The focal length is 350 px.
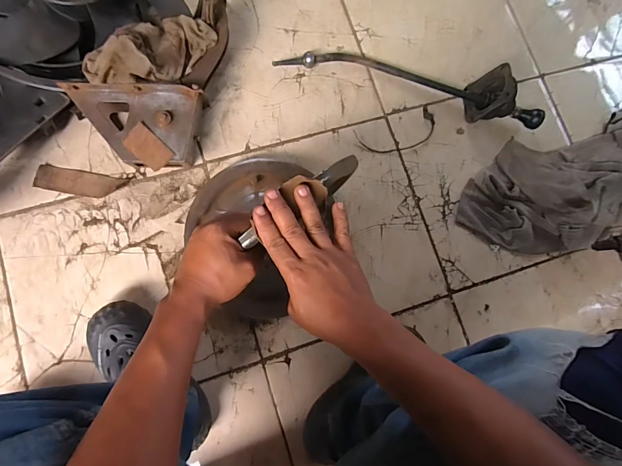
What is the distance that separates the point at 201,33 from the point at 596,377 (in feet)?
2.402

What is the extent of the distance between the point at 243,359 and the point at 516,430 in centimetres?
47.6

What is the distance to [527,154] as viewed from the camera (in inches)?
30.95

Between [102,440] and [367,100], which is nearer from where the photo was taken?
[102,440]

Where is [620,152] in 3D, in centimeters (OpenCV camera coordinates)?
(65.9, -17.2, 77.8)

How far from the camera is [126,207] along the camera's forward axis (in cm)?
65.9

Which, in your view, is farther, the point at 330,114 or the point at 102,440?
the point at 330,114

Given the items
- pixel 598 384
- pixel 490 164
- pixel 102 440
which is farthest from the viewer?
pixel 490 164

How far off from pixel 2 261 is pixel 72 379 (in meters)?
0.252

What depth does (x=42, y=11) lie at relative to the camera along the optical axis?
22.81 inches

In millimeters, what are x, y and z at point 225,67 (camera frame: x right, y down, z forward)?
(-182, -349, 725)

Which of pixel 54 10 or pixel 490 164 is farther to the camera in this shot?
pixel 490 164

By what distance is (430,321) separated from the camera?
710mm

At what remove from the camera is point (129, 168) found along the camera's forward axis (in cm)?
67.3

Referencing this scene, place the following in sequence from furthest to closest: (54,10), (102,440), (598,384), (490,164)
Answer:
1. (490,164)
2. (54,10)
3. (598,384)
4. (102,440)

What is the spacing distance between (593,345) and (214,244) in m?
0.358

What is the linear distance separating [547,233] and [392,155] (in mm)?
359

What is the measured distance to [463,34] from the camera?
804 mm

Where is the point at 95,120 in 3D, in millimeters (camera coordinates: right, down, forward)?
(-386, -201, 604)

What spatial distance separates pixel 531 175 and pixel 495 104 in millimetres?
171

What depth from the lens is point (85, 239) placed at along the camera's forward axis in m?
0.641

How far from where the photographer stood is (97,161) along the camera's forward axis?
0.664m

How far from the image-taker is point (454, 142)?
780 millimetres
